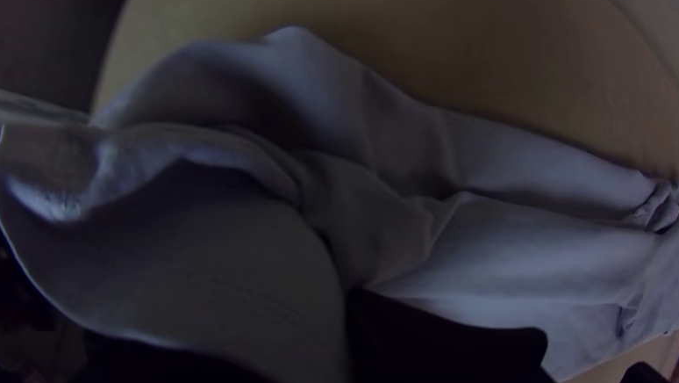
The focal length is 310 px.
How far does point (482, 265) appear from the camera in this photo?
13.9 cm

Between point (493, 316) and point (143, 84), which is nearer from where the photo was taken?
point (143, 84)

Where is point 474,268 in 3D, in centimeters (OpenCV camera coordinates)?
(6.8, 3.7, 13.8)

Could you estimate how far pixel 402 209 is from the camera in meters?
0.116

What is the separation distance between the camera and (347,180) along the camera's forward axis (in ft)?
0.363

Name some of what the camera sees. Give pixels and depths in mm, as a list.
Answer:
- shirt (526, 242): 137 mm

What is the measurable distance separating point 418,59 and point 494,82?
5.0 cm

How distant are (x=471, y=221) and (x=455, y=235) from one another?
1.0 centimetres

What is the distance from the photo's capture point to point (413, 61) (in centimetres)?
14.8

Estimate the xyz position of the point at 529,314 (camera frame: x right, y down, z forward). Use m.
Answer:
(0.121, 0.075, 0.152)

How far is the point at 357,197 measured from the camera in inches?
4.36

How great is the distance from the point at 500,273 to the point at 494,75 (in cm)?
11.3

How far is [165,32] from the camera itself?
0.426ft

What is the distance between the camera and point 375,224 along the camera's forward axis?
0.370 feet

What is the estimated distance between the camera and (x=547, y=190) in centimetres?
14.1

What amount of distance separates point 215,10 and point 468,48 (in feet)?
0.471

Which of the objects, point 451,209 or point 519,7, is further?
point 519,7

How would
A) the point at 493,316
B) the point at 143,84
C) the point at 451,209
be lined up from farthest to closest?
the point at 493,316 → the point at 451,209 → the point at 143,84
